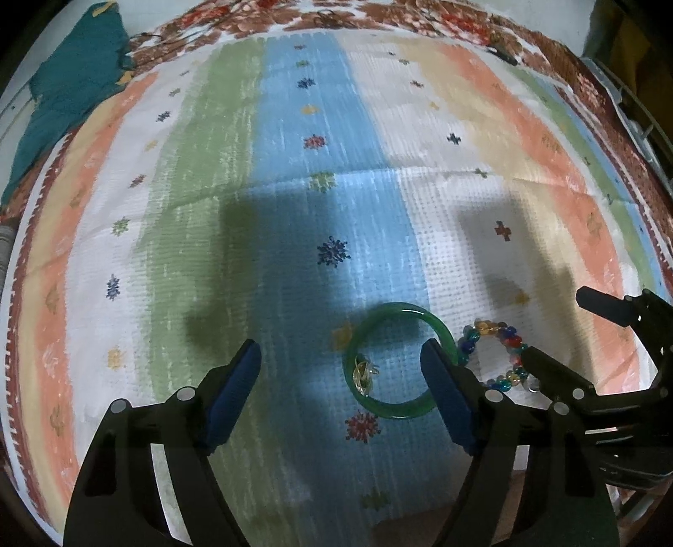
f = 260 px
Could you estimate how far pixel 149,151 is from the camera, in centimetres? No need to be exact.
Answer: 20 centimetres
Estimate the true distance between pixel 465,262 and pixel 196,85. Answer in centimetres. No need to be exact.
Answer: 40 centimetres
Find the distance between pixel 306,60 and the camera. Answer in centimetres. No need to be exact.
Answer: 26 centimetres
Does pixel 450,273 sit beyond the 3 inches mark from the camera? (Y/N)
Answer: Y
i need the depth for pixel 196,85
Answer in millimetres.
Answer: 245 millimetres
